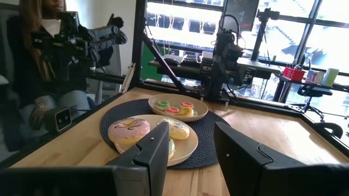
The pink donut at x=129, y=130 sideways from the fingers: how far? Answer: left 103 mm
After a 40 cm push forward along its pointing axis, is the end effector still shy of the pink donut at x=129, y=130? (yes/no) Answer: no
